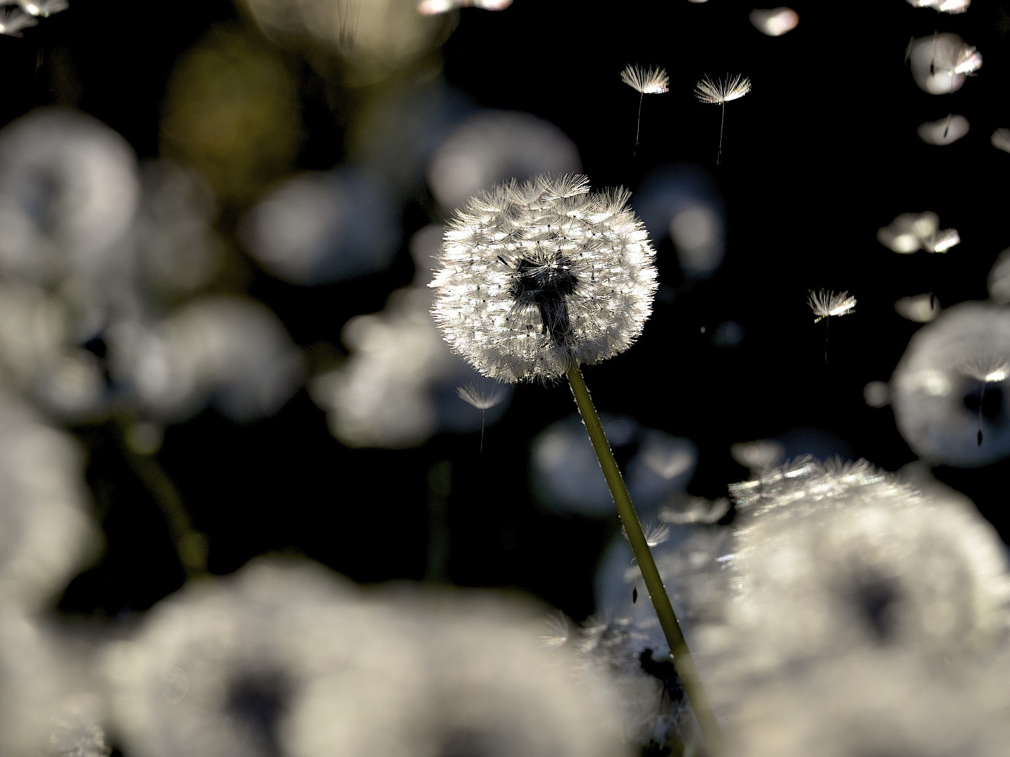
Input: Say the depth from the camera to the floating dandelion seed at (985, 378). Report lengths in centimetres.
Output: 16.6cm
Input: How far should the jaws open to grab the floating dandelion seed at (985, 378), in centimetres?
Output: 0.9cm
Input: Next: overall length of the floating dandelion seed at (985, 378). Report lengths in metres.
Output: 0.017m
